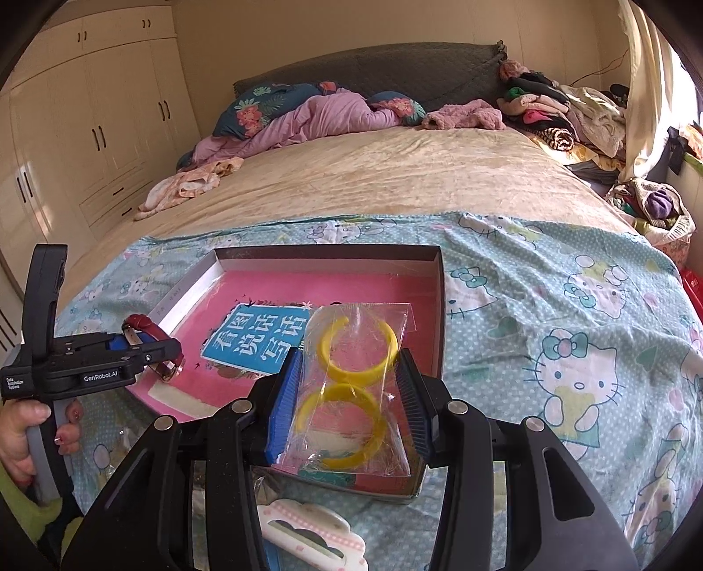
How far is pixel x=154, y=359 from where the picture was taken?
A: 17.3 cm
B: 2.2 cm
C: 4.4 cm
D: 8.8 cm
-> A
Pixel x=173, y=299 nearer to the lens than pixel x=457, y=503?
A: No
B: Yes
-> A
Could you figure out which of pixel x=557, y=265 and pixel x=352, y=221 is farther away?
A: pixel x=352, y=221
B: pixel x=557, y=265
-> A
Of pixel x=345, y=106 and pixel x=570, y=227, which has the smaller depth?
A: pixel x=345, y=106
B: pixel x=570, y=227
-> B
